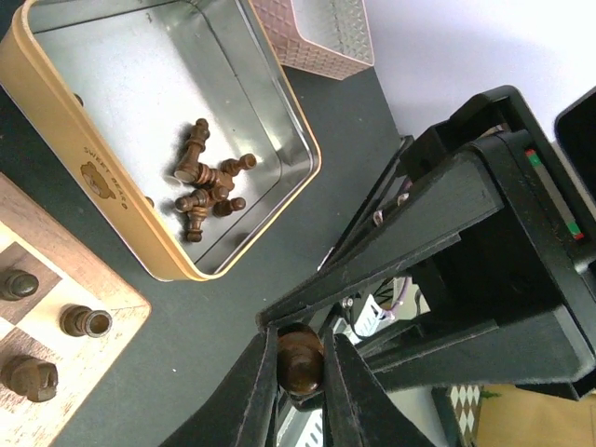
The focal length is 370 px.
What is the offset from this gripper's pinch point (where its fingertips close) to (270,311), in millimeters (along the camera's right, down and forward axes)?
(-9, -8, 10)

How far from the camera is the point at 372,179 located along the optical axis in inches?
21.69

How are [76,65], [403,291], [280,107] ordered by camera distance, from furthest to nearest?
[403,291]
[280,107]
[76,65]

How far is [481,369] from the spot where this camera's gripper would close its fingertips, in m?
0.05

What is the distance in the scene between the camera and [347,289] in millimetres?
105

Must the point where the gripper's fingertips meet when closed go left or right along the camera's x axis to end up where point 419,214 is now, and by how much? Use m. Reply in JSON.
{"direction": "right", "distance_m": 0.034}

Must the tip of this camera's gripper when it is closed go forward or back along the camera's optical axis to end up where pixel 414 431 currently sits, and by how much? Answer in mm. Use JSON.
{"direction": "back", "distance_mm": 45}

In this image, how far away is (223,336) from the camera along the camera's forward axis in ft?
1.02

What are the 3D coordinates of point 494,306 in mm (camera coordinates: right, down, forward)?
(62, 26, 116)

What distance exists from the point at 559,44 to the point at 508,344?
23.32 inches

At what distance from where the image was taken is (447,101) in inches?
24.46

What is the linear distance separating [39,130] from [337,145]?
1.128 ft

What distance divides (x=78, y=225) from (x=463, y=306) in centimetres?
22.6

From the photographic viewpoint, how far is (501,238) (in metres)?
0.11

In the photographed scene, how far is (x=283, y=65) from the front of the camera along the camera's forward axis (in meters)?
0.42

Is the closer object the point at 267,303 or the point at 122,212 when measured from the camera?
the point at 122,212

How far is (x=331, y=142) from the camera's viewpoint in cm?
47.8

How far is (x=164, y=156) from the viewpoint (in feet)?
0.92

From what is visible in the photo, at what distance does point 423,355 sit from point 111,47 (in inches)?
11.05

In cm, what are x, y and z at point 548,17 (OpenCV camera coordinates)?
(34.3, -28.8, 49.7)

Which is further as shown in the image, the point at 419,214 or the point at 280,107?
the point at 280,107

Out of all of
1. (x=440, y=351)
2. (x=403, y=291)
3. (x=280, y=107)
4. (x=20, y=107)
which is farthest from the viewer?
(x=403, y=291)

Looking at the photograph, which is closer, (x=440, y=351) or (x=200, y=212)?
(x=440, y=351)

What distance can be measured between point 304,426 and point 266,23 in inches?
16.42

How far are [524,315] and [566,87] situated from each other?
59.7 centimetres

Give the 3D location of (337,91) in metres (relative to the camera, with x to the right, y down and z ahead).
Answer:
(0.053, -0.185, 0.502)

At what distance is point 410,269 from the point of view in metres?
0.16
